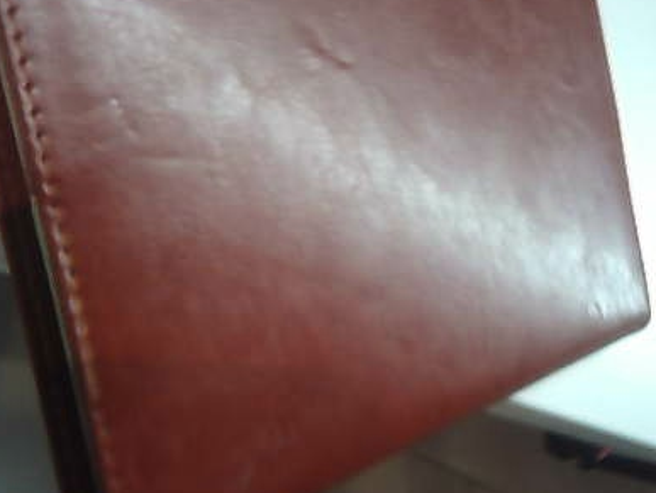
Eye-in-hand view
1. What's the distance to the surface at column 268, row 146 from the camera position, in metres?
approximately 0.163 m
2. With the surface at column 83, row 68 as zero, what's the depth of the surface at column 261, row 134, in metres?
approximately 0.026 m
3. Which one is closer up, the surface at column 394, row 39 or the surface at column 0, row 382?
the surface at column 394, row 39
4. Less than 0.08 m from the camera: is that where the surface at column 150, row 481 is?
no
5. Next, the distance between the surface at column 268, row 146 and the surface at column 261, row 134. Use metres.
approximately 0.003 m
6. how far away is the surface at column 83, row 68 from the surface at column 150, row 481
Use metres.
approximately 0.074 m
